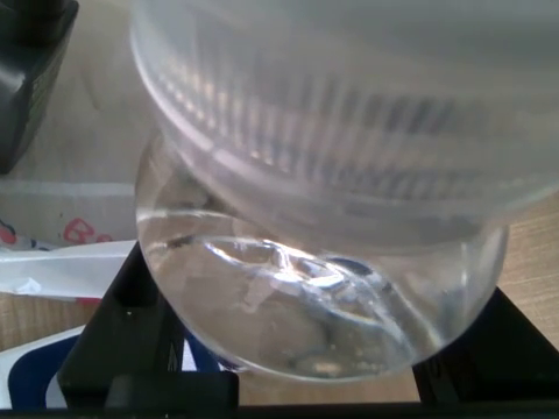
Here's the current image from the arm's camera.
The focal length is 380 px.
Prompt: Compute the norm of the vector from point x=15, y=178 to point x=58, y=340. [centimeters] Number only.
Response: 10.0

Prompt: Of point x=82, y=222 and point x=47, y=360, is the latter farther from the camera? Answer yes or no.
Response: No

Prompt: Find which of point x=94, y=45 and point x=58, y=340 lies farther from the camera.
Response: point x=94, y=45

